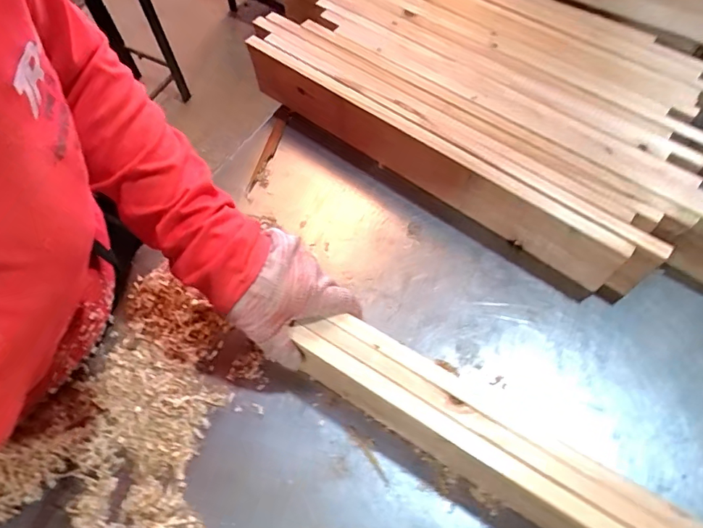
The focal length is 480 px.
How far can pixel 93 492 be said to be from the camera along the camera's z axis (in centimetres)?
41.4

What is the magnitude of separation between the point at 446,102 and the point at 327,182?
16.4 cm

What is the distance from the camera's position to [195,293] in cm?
49.4

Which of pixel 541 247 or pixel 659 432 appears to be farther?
pixel 541 247

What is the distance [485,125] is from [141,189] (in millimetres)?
345

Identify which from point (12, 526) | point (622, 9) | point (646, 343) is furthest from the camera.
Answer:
point (622, 9)

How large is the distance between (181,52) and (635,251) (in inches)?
81.78

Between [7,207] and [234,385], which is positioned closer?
[7,207]

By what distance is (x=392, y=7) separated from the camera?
60.6 centimetres

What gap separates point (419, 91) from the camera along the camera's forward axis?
530 mm

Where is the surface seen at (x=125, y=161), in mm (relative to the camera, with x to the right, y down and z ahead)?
(-166, -76, 351)

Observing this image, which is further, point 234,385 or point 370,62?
point 370,62

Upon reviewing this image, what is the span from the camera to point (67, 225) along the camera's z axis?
228 millimetres

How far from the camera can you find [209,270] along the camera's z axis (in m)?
0.362

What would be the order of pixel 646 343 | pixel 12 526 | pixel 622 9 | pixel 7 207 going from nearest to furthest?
pixel 7 207
pixel 12 526
pixel 646 343
pixel 622 9

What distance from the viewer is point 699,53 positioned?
52.9 centimetres

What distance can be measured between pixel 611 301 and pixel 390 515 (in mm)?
300

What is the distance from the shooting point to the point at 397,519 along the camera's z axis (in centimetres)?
39.7

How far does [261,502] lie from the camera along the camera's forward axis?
0.410 metres

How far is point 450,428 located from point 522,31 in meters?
0.469

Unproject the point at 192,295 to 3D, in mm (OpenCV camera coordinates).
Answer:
(-165, 33, 493)

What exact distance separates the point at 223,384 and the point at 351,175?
0.936 feet

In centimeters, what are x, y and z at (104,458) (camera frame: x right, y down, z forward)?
(-22.2, 17.4, 42.7)
